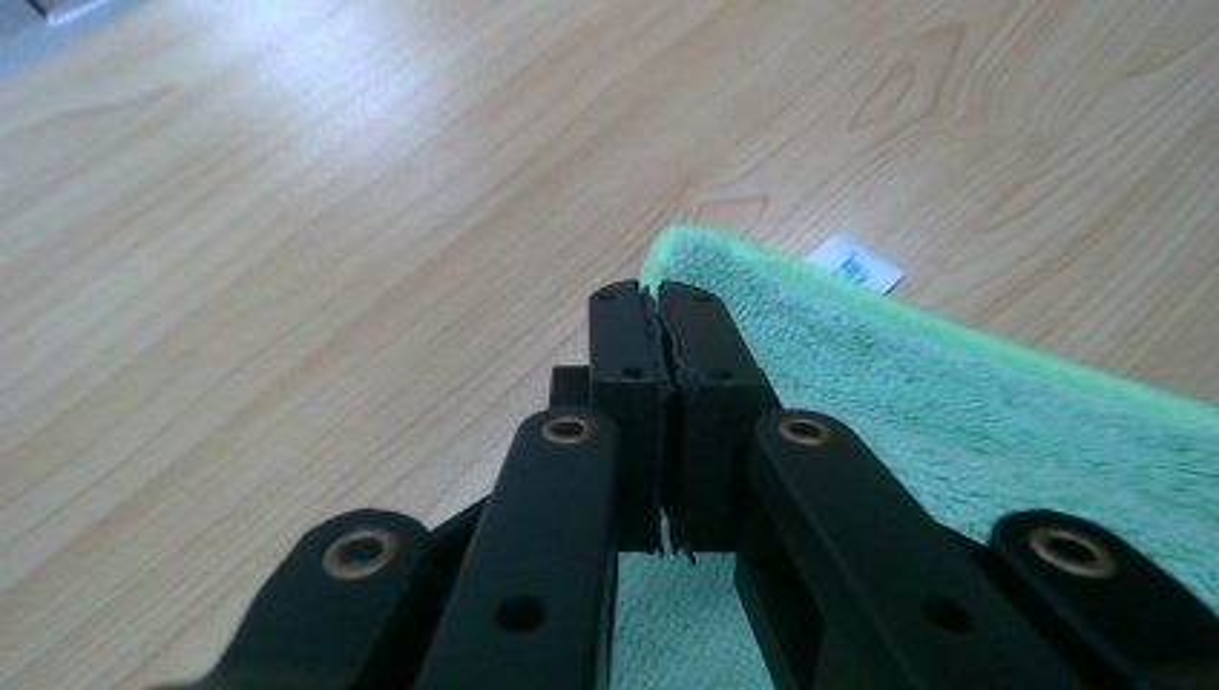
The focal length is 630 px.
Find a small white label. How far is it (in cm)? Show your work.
Location: (843, 257)
Opposite edges: (823, 246), (899, 280)
Span in pixels = √((899 − 823)² + (280 − 246)²) = 83 px
Physical span ≈ 2.2 cm
Depth = focal length × physical span / span in pixels = 630 × 2.2 / 83 = 16.7 cm
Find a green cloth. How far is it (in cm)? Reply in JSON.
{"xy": [1004, 429], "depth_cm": 14.0}
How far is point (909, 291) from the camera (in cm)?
16.4
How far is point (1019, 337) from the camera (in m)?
0.158
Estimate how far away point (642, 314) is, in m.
0.116
